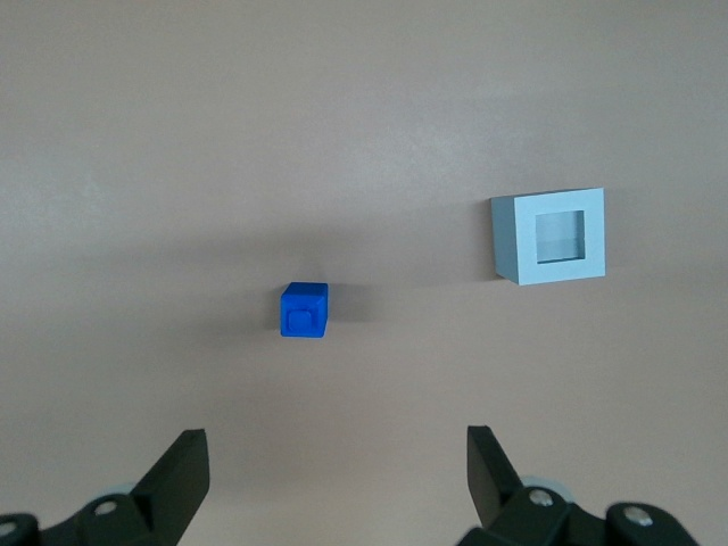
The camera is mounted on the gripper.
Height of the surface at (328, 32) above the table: 0.0 centimetres
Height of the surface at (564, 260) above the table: 7.2 centimetres
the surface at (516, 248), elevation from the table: 7.4 centimetres
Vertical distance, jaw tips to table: 37.4 centimetres
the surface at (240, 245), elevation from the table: 0.0 centimetres
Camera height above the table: 51.8 centimetres
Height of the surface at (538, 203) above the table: 7.9 centimetres
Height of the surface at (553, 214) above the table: 6.8 centimetres
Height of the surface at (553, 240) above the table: 6.8 centimetres
